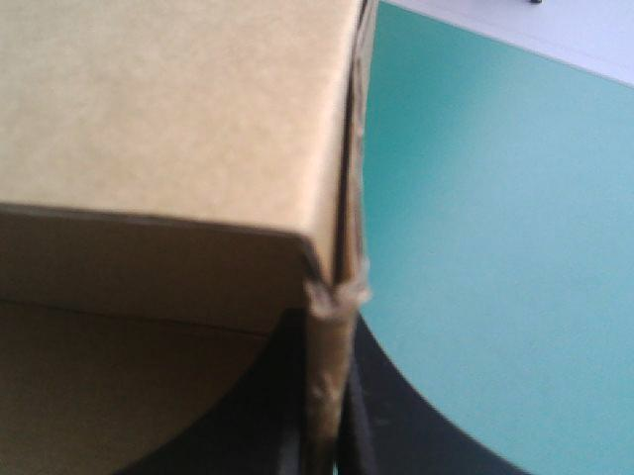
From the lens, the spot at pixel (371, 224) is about 32.9 centimeters away.
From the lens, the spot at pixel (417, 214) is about 33.7 centimeters away.
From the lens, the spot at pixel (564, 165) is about 37.7 centimeters away.
